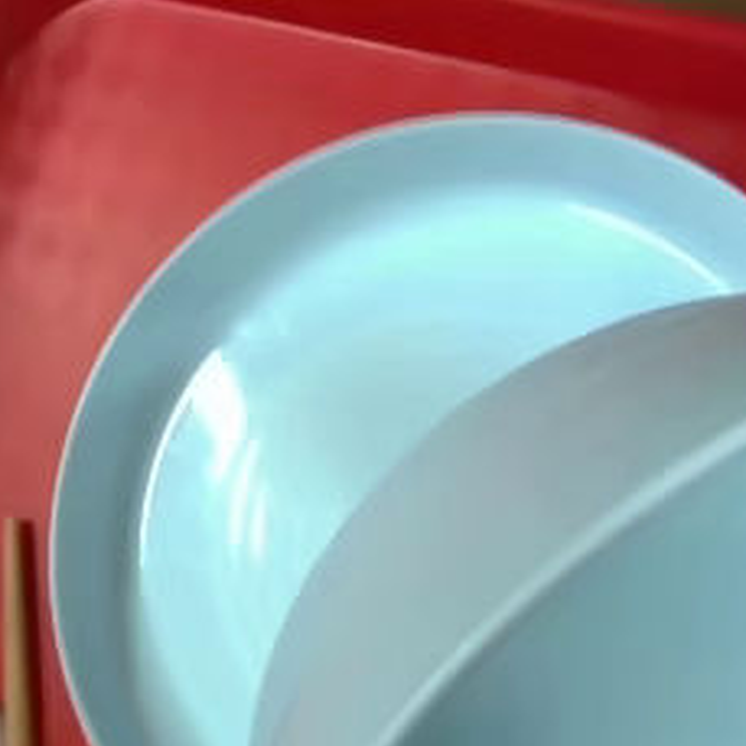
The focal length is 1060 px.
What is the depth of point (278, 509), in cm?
25.9
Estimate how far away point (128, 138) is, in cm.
29.8
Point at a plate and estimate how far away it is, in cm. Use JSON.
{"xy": [454, 242], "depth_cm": 24.7}
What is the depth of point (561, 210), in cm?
23.3
